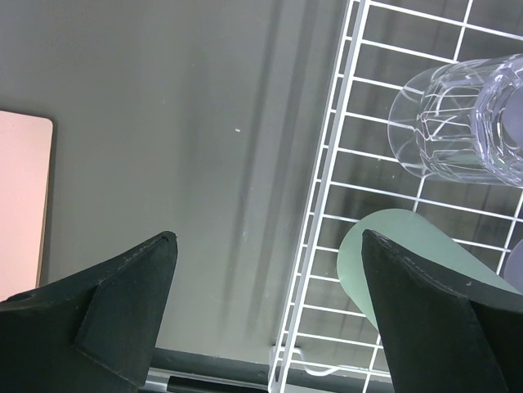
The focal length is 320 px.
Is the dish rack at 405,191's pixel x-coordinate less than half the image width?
no
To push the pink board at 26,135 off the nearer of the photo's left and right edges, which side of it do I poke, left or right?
right
